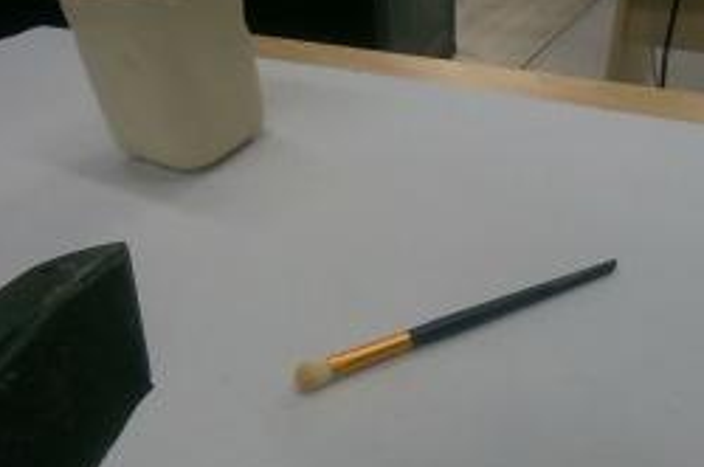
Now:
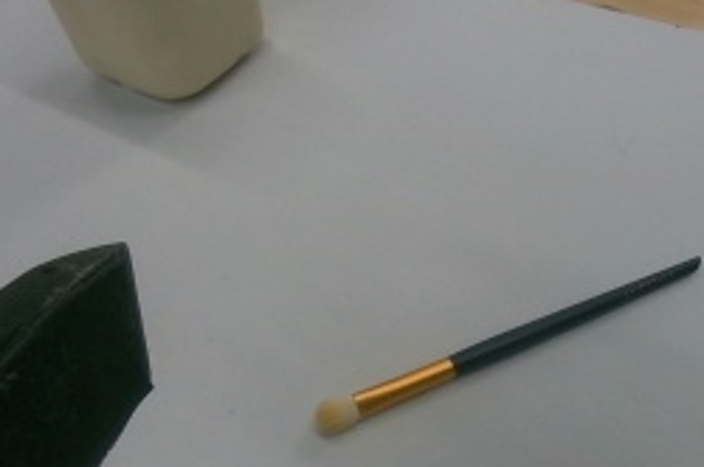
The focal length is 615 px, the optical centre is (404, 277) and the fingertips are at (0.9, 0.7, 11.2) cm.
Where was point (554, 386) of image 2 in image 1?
[496, 352]
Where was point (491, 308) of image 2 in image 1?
[444, 299]
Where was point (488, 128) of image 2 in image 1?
[448, 180]
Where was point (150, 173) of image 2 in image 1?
[165, 221]
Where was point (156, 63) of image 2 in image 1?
[176, 135]
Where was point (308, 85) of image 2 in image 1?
[299, 158]
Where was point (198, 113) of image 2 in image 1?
[208, 180]
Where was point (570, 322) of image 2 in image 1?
[510, 306]
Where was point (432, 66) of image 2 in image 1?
[403, 142]
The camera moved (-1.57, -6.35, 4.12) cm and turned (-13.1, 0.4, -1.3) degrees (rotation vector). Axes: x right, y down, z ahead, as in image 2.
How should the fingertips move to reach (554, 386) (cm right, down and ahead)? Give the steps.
Same point in image 1: (496, 352)
Lens distortion: small
Corrected for the turn = (496, 352) rotated by (13.1, -0.4, 1.3) degrees = (491, 213)
Disparity in y = 213 - 386 = -173 px
Pixels from centre = 213 - 277 = -64 px
Depth = (focal length × move down - pixels from centre × move ahead) / disparity = (615 × (-6.35) - (-64) × 4.12) / (-173) = (-3905.25 - (-263.68)) / (-173) = -3641.57 / (-173) = 21.0 cm
Right of the camera = (x - centre x) × depth / focal length = (554 - 404) × 21.0 / 615 = 5.1 cm
Down from the camera = (y - centre y) × depth / focal length = (386 - 277) × 21.0 / 615 = 3.7 cm
Offset = (right, down, depth) - fingertips = (5.1, 3.7, 21.0) - (0.9, 0.7, 11.2) = (4.2, 3.0, 9.8) cm
Between the fingers? no
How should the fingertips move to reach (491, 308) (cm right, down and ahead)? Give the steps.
Same point in image 1: (444, 299)
Lens distortion: small
Corrected for the turn = (444, 299) rotated by (13.1, -0.4, 1.3) degrees = (441, 158)
Disparity in y = 158 - 308 = -150 px
Pixels from centre = 158 - 277 = -119 px
Depth = (focal length × move down - pixels from centre × move ahead) / disparity = (615 × (-6.35) - (-119) × 4.12) / (-150) = (-3905.25 - (-490.28)) / (-150) = -3414.97 / (-150) = 22.8 cm
Right of the camera = (x - centre x) × depth / focal length = (491 - 404) × 22.8 / 615 = 3.2 cm
Down from the camera = (y - centre y) × depth / focal length = (308 - 277) × 22.8 / 615 = 1.1 cm
Offset = (right, down, depth) - fingertips = (3.2, 1.1, 22.8) - (0.9, 0.7, 11.2) = (2.3, 0.4, 11.6) cm
Between the fingers? no
